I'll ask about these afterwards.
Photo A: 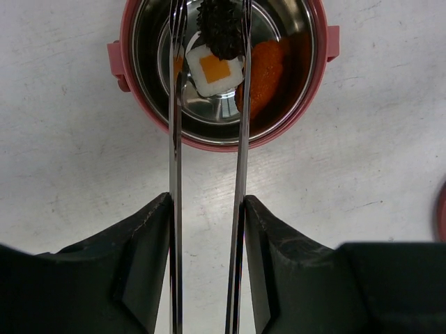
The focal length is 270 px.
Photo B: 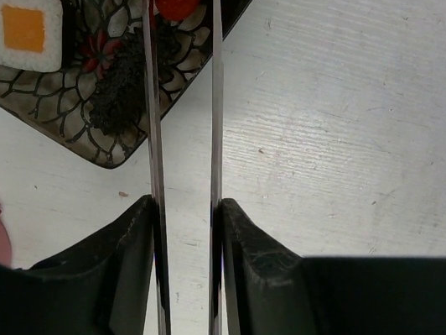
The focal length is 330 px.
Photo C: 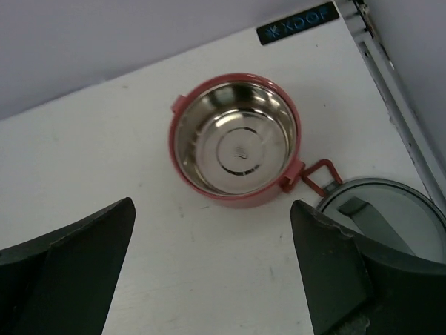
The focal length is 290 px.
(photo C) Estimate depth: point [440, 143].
Close to 13.4 inches.
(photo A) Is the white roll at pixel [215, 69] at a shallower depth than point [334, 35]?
no
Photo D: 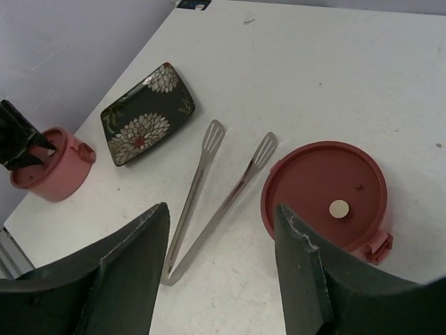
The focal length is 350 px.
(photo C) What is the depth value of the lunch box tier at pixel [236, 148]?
It's 14.4 inches away.
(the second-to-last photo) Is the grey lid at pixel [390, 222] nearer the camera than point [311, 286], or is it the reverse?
That would be point [311, 286].
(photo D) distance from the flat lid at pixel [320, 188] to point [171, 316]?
Best guess: 10.8 inches.
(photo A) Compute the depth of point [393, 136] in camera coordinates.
10.9 inches from the camera.
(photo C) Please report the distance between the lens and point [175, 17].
15.2 inches or so.
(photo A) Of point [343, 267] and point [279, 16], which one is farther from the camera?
It's point [279, 16].
